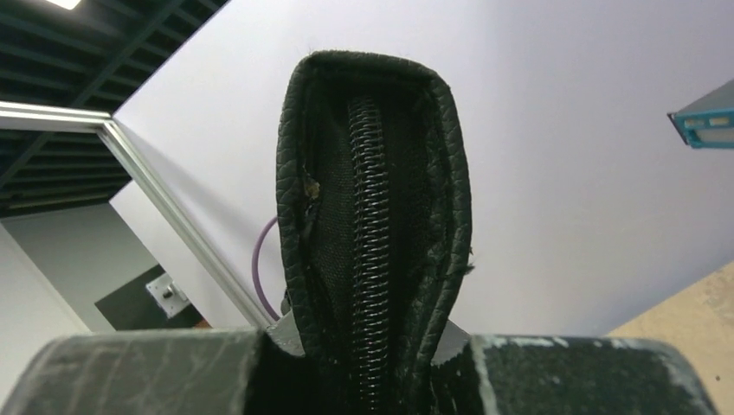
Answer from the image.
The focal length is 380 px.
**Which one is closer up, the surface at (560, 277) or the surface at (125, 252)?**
That would be the surface at (560, 277).

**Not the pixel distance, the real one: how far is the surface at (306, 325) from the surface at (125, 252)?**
They're about 400.9 cm apart.

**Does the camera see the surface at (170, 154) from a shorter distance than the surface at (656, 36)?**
No

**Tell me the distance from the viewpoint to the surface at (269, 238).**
Its depth is about 78.2 cm.

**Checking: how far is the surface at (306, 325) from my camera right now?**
Estimated at 6.7 cm.

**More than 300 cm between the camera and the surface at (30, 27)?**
No

